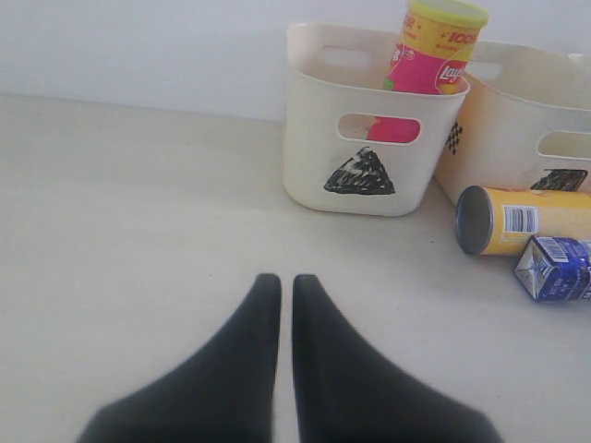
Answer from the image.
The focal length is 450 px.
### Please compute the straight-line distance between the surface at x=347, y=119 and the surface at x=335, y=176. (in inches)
The estimated distance from the surface at x=335, y=176 to the surface at x=347, y=119 is 2.3 inches.

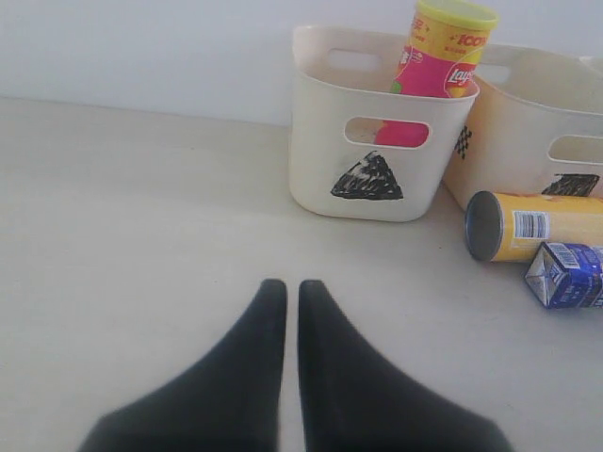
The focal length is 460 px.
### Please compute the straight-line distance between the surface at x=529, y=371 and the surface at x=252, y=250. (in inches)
The estimated distance from the surface at x=252, y=250 to the surface at x=529, y=371 is 9.2 inches.

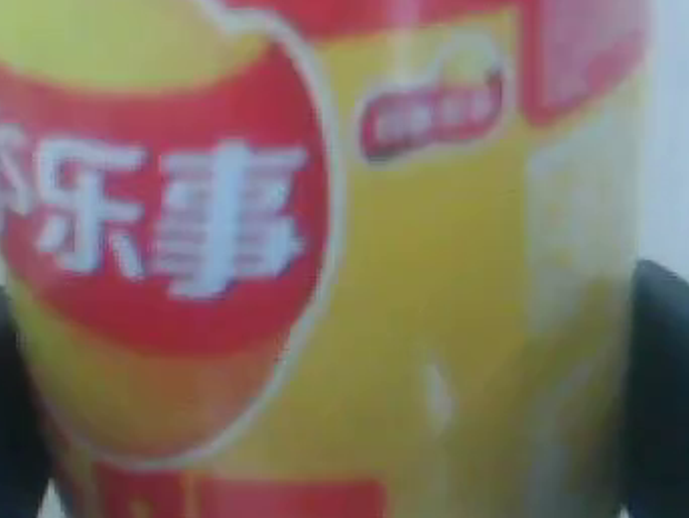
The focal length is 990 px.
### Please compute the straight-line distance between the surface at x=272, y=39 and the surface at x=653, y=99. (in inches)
The estimated distance from the surface at x=653, y=99 to the surface at x=272, y=39 is 4.0 inches.

